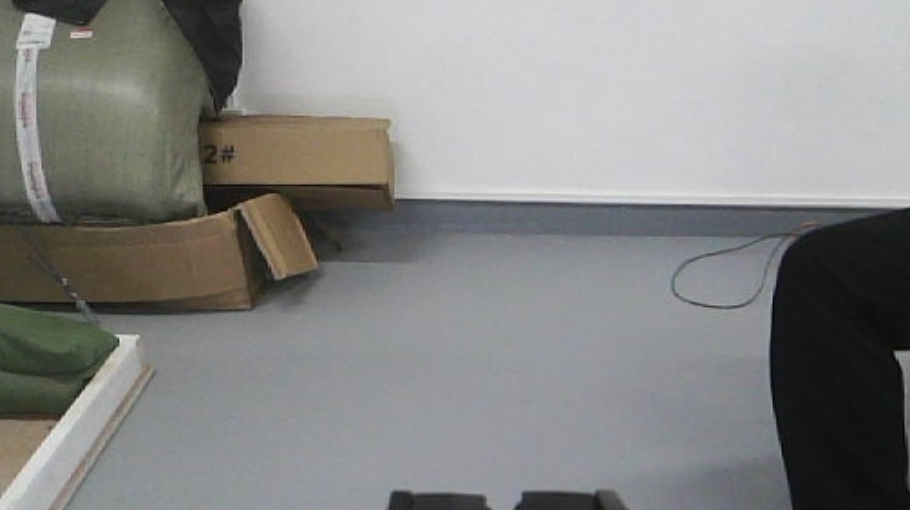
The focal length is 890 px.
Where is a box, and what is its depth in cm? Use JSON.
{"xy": [331, 163], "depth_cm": 230.3}
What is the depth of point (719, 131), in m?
2.547
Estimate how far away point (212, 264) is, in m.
2.119
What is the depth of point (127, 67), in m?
2.041
